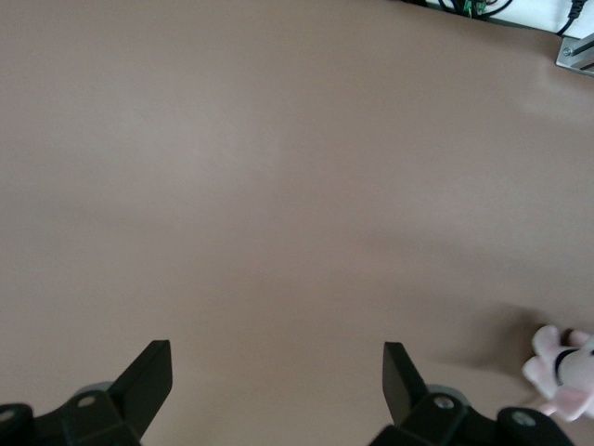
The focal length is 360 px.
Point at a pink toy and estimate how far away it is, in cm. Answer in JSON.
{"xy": [560, 371], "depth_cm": 50.9}
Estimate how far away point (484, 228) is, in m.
0.567
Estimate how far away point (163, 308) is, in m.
0.605
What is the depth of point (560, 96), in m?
0.539
